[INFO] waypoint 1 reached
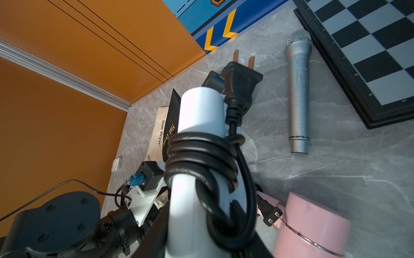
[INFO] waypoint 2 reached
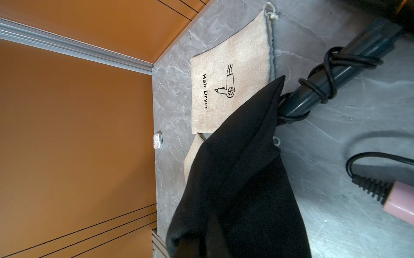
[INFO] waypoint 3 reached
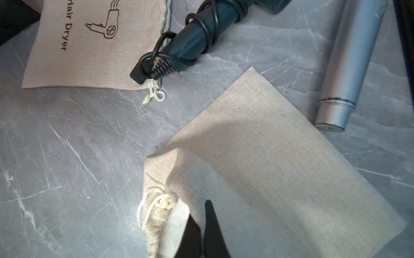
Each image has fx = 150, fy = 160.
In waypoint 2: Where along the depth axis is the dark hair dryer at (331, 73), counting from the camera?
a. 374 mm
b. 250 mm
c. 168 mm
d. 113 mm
c
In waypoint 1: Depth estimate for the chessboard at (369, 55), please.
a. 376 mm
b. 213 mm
b
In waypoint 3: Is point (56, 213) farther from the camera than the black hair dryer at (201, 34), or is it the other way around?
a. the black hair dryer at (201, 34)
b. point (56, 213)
b
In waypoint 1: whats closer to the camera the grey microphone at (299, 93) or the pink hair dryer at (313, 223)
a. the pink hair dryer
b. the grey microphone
a
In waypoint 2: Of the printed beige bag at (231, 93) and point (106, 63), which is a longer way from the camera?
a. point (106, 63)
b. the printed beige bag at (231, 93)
a
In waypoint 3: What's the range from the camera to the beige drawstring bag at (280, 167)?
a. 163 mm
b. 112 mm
a
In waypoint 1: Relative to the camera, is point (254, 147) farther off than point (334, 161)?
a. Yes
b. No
a
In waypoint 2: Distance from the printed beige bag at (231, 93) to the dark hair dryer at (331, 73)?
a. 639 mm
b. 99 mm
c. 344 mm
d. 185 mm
d
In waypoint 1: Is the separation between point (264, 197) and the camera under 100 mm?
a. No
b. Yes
a
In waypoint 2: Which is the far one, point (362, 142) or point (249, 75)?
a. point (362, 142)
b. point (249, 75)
b
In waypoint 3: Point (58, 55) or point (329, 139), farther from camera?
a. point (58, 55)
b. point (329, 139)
a
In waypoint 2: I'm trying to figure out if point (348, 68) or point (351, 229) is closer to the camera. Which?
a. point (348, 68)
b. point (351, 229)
a
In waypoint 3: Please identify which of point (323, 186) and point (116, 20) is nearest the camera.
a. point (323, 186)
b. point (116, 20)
a
